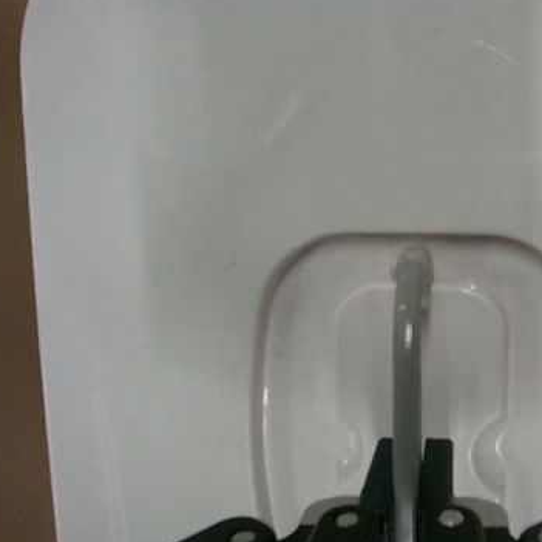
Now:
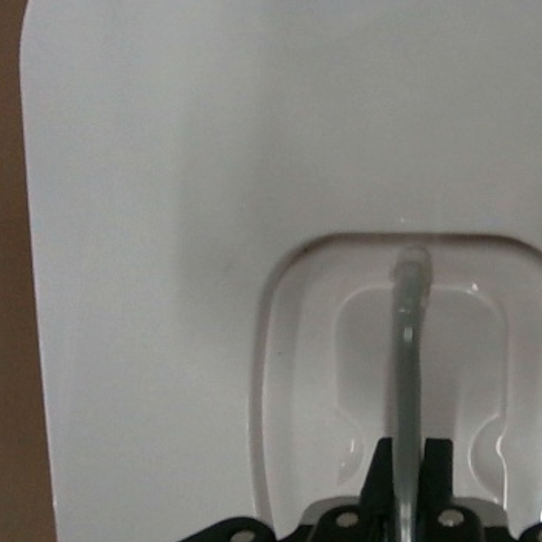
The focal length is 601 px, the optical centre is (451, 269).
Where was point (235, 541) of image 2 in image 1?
on the gripper
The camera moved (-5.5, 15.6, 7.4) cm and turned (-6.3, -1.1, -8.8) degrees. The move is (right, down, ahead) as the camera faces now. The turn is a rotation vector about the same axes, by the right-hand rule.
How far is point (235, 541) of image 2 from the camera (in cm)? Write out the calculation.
Same point in image 1: it moves with the camera, so can't triangulate
Estimated depth ~ 10.9 cm
